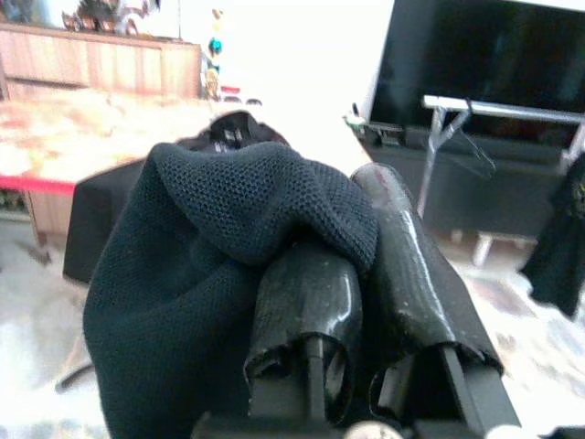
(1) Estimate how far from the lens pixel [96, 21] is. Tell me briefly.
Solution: Somewhere near 1.219 metres.
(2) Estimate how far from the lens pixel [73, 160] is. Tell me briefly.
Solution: Somewhere near 0.543 metres.
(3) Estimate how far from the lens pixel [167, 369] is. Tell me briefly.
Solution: Somewhere near 0.079 metres.
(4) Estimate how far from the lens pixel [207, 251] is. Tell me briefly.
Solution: Somewhere near 0.083 metres.
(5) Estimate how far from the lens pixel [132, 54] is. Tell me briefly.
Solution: Somewhere near 1.190 metres.
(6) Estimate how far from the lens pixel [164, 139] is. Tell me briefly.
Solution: Somewhere near 0.670 metres.
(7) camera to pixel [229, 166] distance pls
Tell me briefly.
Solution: Roughly 0.072 metres.
